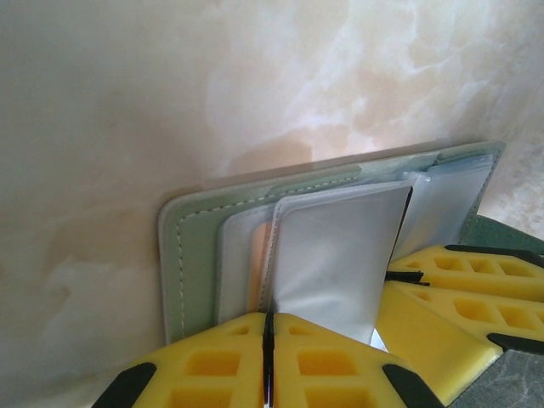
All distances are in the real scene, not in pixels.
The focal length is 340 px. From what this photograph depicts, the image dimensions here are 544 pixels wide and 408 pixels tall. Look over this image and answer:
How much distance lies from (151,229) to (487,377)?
0.324ft

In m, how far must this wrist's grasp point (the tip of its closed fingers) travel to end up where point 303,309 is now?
0.012

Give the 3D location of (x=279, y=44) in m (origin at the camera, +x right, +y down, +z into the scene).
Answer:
(0.002, -0.031, 0.064)

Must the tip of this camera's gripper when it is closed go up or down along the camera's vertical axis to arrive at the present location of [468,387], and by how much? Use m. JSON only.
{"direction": "down", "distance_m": 0.018}

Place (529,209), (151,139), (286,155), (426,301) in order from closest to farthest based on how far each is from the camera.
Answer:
(151,139), (286,155), (426,301), (529,209)

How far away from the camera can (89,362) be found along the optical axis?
0.234 feet

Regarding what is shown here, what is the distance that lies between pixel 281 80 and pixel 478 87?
96 mm

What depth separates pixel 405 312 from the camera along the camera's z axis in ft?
0.361

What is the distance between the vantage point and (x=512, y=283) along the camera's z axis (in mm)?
116

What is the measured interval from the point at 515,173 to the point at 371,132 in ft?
0.546

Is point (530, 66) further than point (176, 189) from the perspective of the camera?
Yes

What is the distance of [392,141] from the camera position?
104mm

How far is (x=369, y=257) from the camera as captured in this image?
0.355 ft

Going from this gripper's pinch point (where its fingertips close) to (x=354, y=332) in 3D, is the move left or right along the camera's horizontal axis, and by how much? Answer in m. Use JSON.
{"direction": "right", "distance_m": 0.030}

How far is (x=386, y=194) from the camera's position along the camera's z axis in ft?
0.338

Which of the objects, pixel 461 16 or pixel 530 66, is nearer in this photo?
pixel 461 16

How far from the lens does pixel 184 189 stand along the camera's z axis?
66 millimetres

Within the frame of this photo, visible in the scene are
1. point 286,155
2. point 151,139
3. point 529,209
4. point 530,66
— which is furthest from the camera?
point 529,209

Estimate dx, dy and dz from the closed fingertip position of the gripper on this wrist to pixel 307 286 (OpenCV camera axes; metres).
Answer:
(0.011, -0.011, 0.002)

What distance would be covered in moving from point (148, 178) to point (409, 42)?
0.248ft

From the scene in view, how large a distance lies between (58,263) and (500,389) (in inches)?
4.56

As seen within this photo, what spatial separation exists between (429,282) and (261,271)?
0.072 metres

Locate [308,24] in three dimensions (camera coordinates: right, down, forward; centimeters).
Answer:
(0.8, -3.6, 6.6)

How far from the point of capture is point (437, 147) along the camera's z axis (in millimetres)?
125

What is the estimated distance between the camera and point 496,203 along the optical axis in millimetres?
210

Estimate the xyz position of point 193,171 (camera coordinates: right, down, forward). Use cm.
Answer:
(-1.4, -0.7, 6.6)

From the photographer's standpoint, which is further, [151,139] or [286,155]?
[286,155]
